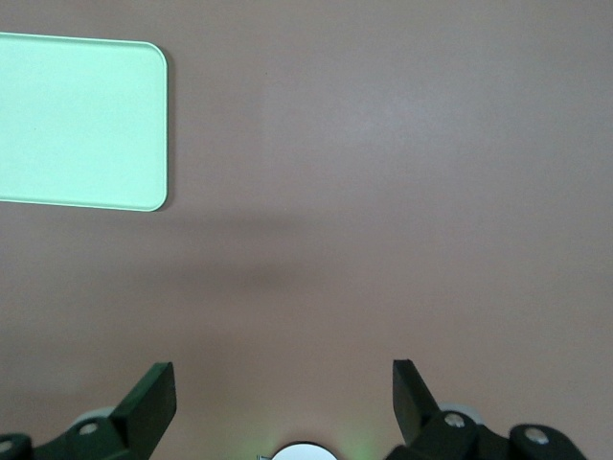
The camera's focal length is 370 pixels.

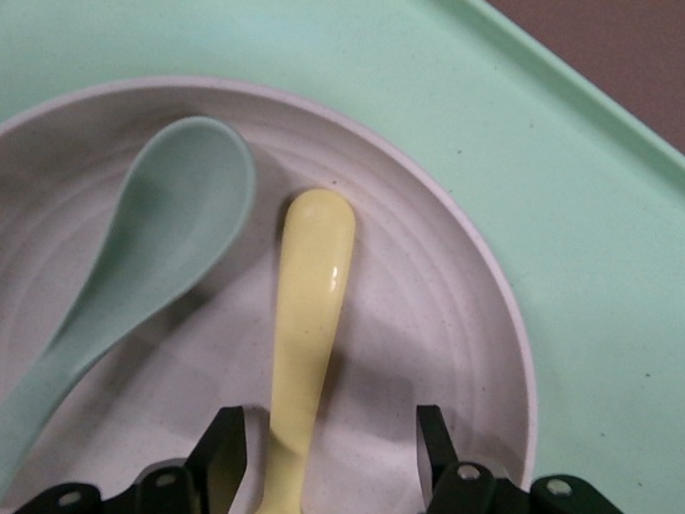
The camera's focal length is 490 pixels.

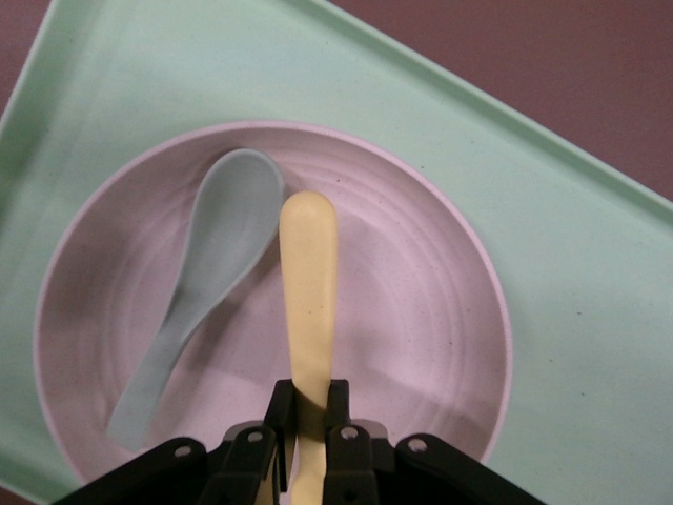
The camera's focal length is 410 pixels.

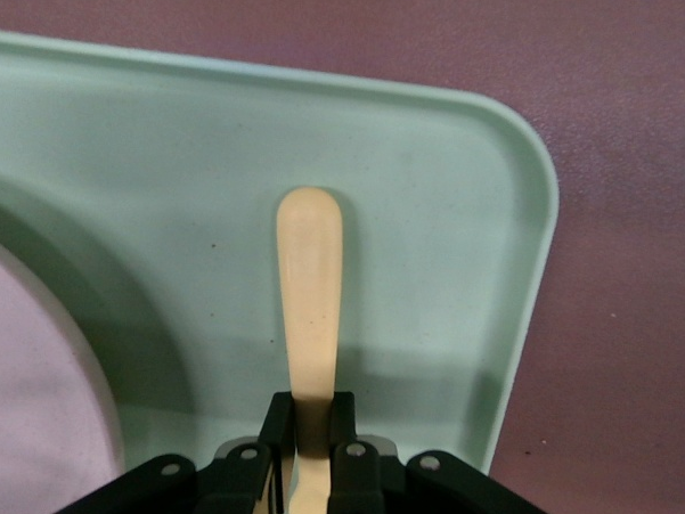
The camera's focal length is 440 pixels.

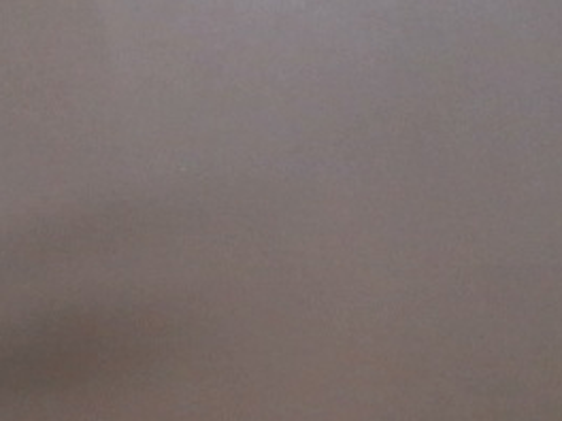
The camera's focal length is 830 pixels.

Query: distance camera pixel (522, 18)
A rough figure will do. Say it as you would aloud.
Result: sixty-three centimetres
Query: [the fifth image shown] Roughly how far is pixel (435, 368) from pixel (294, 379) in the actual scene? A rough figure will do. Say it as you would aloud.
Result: eleven centimetres
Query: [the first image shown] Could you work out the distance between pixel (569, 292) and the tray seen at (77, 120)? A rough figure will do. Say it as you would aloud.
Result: eighty-seven centimetres
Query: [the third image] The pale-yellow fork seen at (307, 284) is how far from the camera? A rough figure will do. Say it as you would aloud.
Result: fourteen centimetres
